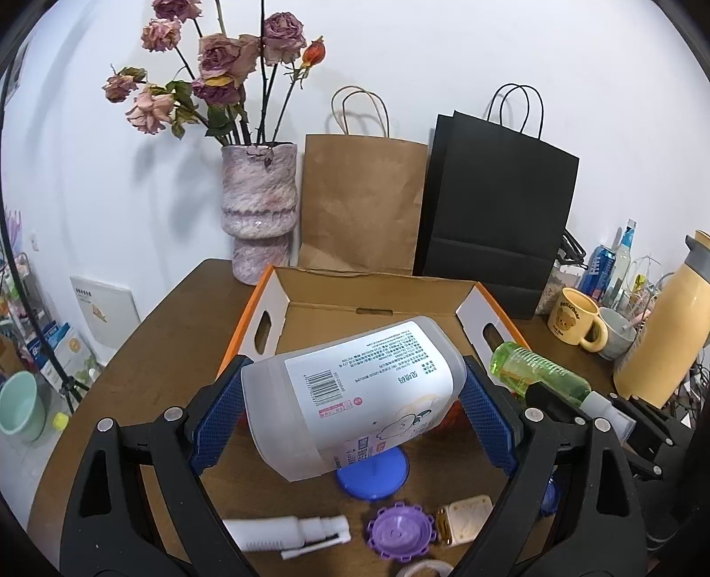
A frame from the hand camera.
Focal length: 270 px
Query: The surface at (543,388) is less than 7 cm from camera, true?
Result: no
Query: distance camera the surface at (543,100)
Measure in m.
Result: 0.352 m
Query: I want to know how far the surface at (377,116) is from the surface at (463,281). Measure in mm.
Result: 316 mm
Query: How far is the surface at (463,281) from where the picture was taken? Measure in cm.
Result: 40.7 cm
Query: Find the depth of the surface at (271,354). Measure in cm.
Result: 31.0 cm
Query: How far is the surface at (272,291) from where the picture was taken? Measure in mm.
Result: 359 mm
